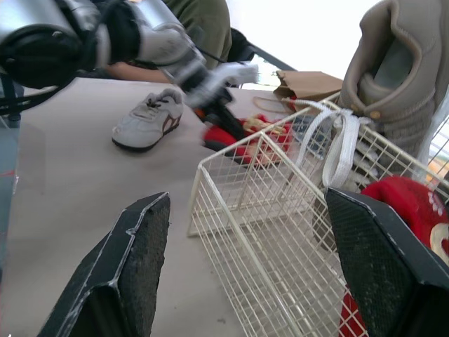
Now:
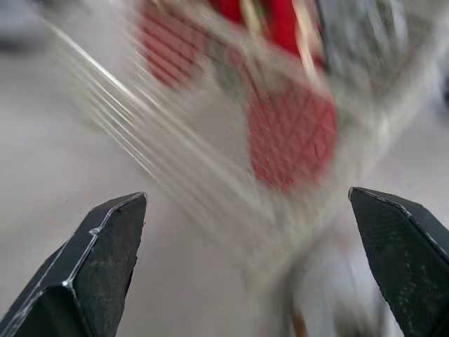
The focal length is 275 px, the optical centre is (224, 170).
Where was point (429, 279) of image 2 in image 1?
on the gripper
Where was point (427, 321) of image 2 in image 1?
on the gripper
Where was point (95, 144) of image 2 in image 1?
[180, 253]
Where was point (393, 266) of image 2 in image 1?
on the gripper
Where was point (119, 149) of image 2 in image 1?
[201, 264]
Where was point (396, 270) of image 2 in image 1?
on the gripper
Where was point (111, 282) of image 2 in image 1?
on the gripper
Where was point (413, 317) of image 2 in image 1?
on the gripper
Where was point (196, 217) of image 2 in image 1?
out of view
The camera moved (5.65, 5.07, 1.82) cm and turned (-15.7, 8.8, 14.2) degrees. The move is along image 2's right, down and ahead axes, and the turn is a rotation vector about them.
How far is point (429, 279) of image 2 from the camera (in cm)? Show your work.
Same point in image 1: it moves with the camera, so can't triangulate
Depth ≈ 6.2 cm
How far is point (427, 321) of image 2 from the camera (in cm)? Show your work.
Same point in image 1: it moves with the camera, so can't triangulate
Depth ≈ 6.3 cm
